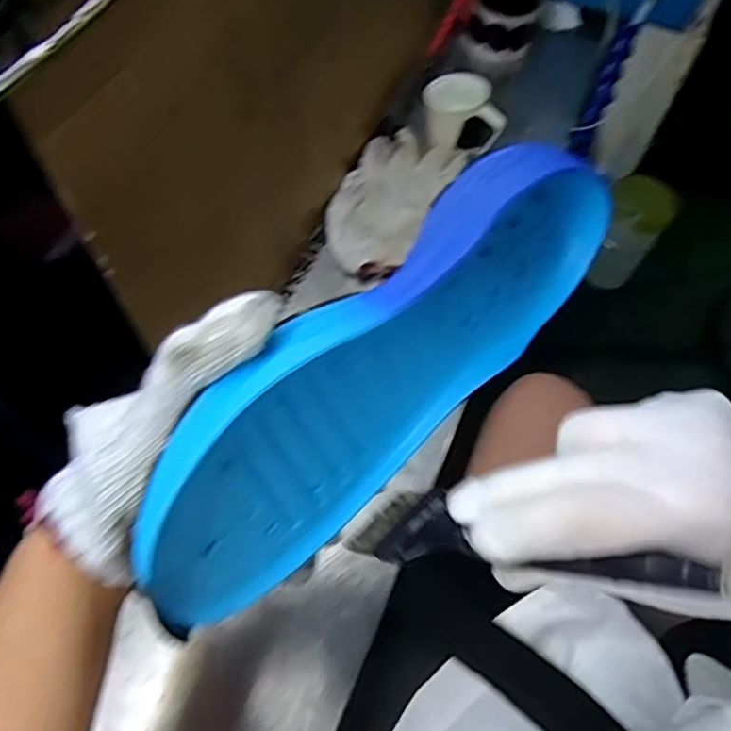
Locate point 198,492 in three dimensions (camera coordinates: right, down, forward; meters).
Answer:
(-0.064, 0.049, 0.241)

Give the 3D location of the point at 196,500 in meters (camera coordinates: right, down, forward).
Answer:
(-0.065, 0.052, 0.241)

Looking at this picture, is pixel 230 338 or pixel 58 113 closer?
pixel 230 338

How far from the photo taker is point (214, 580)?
0.260 meters

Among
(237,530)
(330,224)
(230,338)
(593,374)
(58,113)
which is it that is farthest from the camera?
(593,374)

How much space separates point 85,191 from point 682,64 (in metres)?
0.837

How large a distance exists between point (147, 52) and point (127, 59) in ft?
0.051

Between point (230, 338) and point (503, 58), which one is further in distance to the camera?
point (503, 58)

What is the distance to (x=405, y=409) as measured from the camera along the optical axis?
0.329 metres

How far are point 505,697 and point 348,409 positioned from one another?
190 mm

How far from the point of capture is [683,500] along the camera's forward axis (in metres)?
0.208

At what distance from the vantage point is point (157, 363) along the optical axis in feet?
0.798

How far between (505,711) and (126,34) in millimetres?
412

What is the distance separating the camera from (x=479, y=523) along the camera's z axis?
241 mm

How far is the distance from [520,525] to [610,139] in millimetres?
1035

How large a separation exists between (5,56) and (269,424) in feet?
0.615

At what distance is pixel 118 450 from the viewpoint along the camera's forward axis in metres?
0.243

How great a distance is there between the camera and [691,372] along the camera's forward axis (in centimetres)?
141.5

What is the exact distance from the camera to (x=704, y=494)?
0.208 meters

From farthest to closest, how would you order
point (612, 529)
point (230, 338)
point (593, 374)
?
point (593, 374), point (230, 338), point (612, 529)

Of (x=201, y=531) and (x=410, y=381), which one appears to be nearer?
(x=201, y=531)

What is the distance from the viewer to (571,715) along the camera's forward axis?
12.82 inches

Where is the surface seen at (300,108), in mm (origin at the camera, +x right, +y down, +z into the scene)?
(-56, -219, 542)
